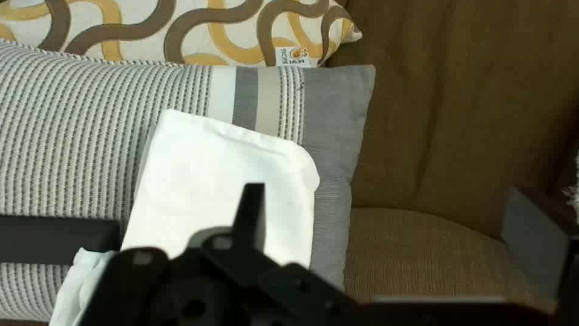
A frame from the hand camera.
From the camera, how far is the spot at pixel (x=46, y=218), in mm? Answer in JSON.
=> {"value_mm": 412}
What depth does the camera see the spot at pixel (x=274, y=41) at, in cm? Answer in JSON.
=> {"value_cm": 62}
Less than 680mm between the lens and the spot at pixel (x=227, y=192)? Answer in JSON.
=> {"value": true}
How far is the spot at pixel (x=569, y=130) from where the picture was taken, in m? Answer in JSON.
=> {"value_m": 0.86}
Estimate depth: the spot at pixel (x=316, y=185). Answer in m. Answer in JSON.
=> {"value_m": 0.44}
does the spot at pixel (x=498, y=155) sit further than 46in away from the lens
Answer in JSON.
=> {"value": false}
